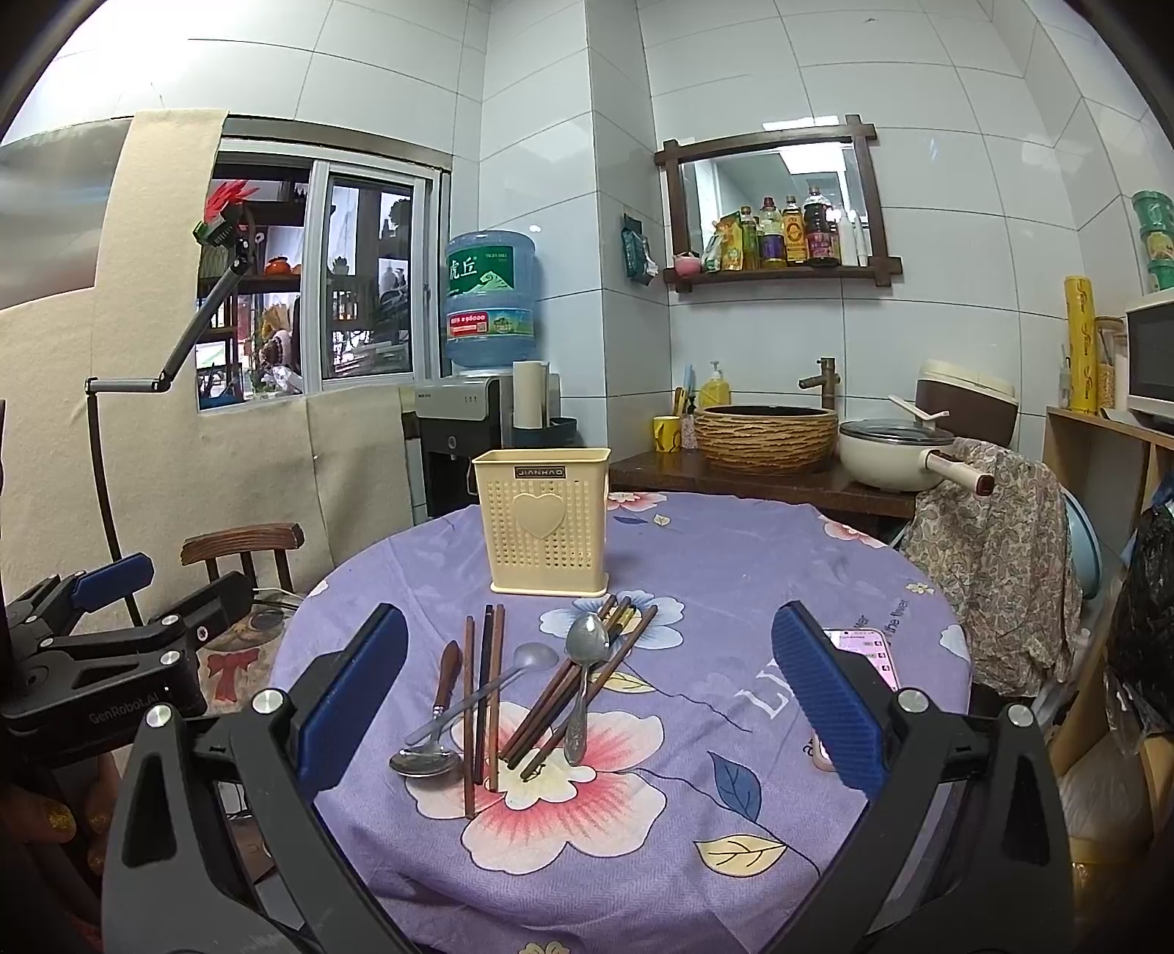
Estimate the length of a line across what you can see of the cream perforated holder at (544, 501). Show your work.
Real size ~ 13.2 cm
Edge pixels: (483, 522), (604, 522)
Size in pixels = 604 - 483 = 121 px
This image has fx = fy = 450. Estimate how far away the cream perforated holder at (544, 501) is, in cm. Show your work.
Distance = focal length * real size / size in pixels = 450 * 13.2 / 121 = 49.1 cm
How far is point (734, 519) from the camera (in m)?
0.698
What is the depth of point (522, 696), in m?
0.322
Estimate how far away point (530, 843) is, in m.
0.183
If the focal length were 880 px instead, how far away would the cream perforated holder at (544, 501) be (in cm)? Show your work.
Distance = focal length * real size / size in pixels = 880 * 13.2 / 121 = 96.0 cm
